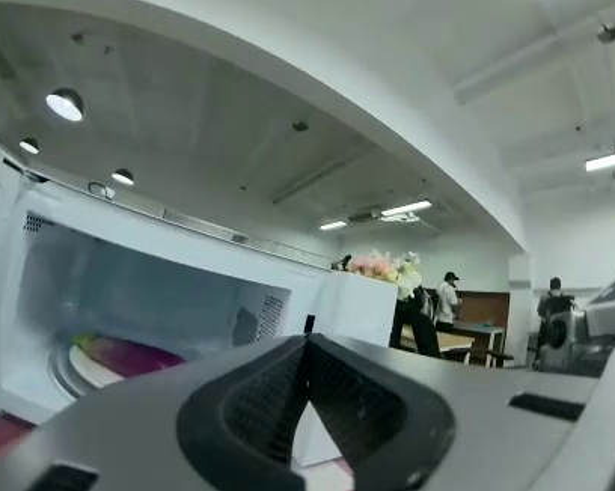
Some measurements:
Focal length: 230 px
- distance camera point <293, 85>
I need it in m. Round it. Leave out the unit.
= 1.21
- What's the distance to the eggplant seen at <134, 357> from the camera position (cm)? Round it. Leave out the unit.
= 22
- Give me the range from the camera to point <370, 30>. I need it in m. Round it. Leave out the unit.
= 1.17
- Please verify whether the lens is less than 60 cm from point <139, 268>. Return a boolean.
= True
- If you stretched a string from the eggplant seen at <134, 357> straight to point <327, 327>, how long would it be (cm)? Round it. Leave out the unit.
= 23
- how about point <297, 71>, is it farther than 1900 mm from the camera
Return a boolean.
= False
